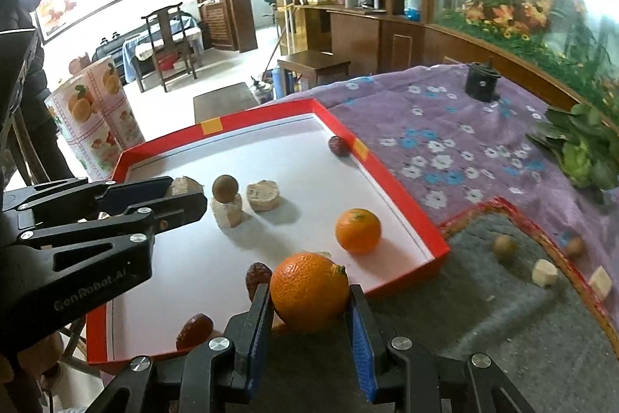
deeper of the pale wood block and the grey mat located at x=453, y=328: The pale wood block
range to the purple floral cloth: 11.7 in
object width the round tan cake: 1.1 in
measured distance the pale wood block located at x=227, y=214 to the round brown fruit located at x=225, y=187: 0.9 in
